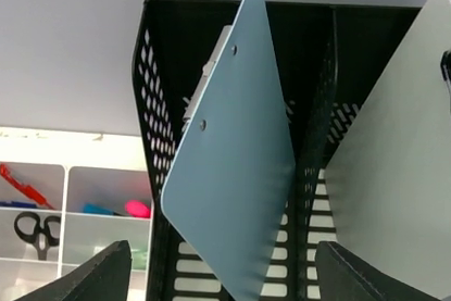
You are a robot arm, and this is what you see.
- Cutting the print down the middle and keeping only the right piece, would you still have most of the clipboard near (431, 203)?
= yes
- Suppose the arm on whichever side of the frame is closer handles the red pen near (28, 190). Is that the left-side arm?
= yes
